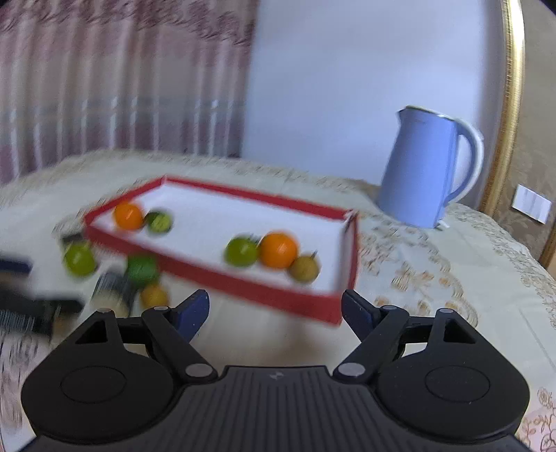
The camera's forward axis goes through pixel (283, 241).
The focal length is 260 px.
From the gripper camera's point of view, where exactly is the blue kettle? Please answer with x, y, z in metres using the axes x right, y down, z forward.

(0.257, -0.068, 0.428)

